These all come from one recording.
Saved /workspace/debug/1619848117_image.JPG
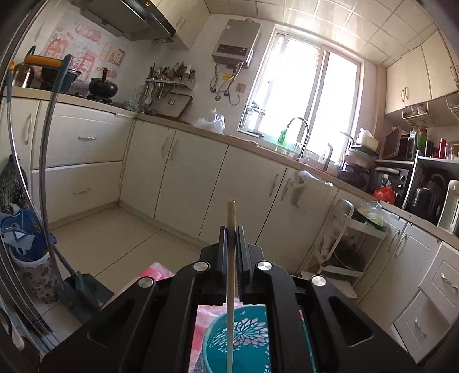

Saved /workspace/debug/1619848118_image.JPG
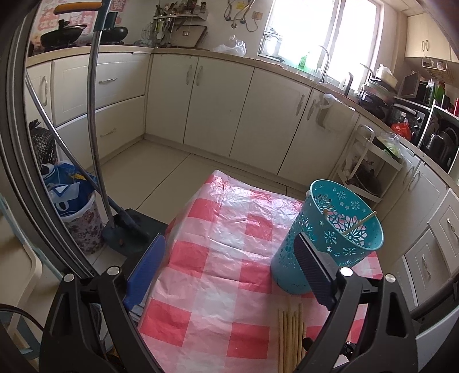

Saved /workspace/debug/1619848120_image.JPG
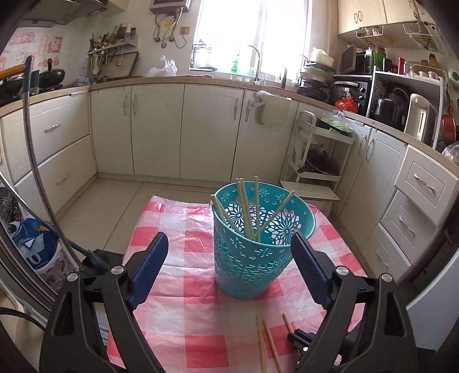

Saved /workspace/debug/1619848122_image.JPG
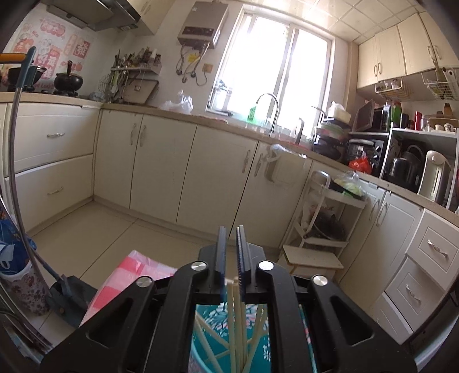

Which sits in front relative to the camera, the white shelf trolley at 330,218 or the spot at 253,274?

the spot at 253,274

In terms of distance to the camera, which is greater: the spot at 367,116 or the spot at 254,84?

the spot at 254,84

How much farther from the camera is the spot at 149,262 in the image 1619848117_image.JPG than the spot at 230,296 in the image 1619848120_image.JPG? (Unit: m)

0.6 meters

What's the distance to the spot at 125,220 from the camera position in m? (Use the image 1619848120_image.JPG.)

0.9 meters

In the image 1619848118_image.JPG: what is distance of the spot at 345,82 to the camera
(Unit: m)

1.1 meters

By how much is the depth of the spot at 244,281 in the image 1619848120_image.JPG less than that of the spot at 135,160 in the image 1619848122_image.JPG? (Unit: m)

0.8 meters

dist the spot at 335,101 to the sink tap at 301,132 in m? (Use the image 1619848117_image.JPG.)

0.6 meters

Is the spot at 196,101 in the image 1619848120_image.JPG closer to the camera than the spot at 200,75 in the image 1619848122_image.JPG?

yes

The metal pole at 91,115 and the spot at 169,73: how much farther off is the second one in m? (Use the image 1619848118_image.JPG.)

0.7 meters

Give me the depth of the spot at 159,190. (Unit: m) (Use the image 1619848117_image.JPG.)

1.2 meters

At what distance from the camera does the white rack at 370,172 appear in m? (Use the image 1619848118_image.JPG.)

0.9 meters

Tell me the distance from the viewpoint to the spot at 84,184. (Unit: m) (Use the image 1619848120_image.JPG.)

1.0 meters

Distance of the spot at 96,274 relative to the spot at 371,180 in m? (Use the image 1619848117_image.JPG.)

2.1 meters

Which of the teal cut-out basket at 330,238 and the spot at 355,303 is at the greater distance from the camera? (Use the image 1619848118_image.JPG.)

the teal cut-out basket at 330,238

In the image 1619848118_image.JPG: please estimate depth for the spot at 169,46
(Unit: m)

1.2 meters

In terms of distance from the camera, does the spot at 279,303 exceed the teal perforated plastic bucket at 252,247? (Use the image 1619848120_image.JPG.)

yes

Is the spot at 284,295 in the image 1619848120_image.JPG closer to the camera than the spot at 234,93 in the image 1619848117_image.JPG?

yes

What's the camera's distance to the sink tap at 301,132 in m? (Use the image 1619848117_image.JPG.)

1.5 meters

